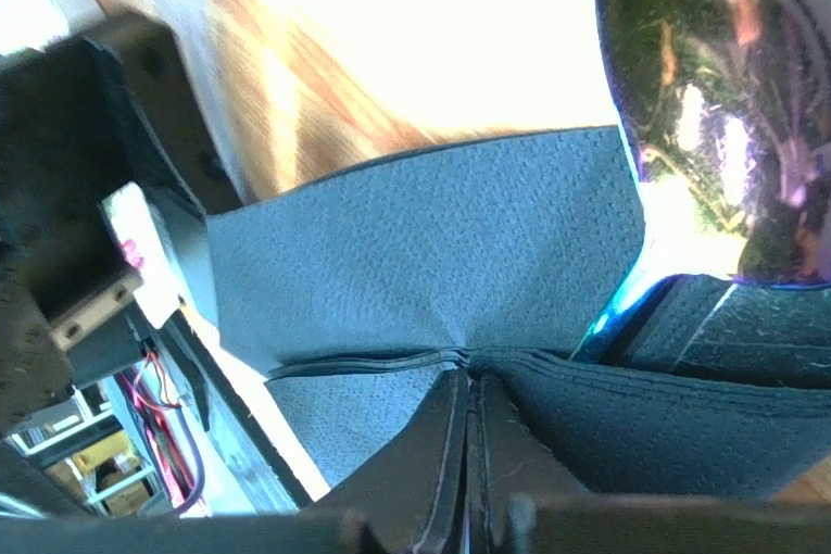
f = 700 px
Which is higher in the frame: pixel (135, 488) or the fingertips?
The fingertips
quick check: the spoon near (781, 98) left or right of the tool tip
Right
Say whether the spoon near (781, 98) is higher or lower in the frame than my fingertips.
Higher
